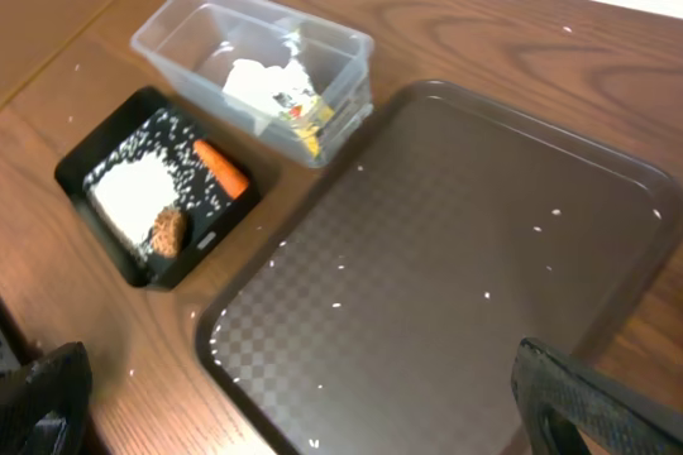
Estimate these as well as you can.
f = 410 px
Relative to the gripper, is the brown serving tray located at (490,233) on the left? no
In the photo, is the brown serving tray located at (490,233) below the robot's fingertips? no
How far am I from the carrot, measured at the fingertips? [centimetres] 39.5 cm
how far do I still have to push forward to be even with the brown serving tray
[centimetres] 28.3 cm
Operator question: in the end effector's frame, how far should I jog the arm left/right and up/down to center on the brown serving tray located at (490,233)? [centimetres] 17.5 cm right, 9.8 cm down
